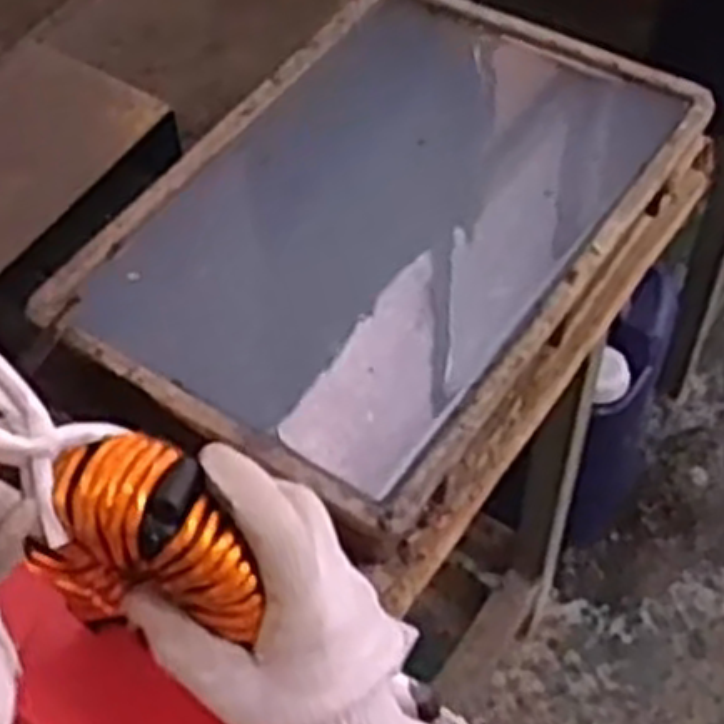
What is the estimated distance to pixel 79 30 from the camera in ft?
3.516

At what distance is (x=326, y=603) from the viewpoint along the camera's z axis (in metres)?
0.498

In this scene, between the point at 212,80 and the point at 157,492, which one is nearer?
the point at 157,492

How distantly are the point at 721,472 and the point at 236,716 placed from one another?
1304 millimetres

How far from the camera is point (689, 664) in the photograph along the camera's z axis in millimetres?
1537

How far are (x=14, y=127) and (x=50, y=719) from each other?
1.566 feet

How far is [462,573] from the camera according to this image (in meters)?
1.589

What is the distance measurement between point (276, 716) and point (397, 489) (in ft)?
0.696

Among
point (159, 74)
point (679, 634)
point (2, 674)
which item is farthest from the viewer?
point (679, 634)

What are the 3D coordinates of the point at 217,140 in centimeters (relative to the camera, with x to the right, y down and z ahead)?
(-10.4, -15.9, 86.9)

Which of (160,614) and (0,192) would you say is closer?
(160,614)

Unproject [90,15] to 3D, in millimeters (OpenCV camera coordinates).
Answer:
(-245, -314, 1081)

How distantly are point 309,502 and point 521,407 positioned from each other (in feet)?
1.119

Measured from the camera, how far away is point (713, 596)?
158.9 cm

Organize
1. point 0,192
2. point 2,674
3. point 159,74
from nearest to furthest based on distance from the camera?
point 2,674 → point 0,192 → point 159,74

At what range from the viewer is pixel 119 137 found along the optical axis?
0.864 metres

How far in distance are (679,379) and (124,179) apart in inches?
41.41

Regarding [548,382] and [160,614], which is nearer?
[160,614]

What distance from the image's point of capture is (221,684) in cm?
50.5

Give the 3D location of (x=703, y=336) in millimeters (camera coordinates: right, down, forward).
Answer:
(461, -36, 1703)

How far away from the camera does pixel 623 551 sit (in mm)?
1609

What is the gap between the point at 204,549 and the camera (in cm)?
48.5

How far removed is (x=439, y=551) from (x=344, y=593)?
0.270 meters
